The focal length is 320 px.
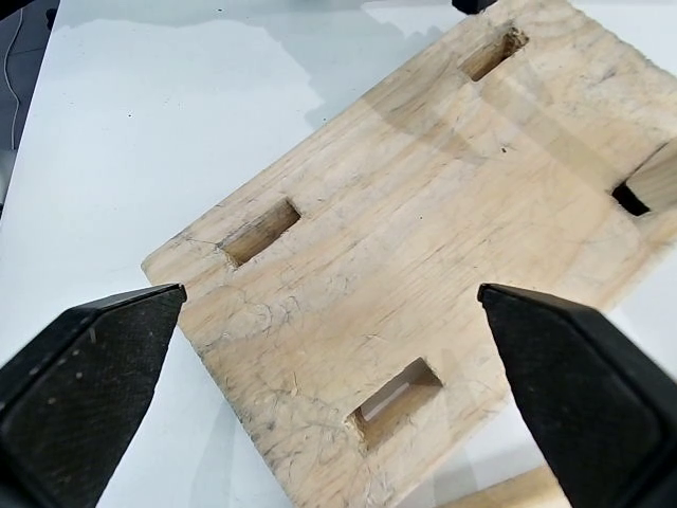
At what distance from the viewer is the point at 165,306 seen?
94 millimetres

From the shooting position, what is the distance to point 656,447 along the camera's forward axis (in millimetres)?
105
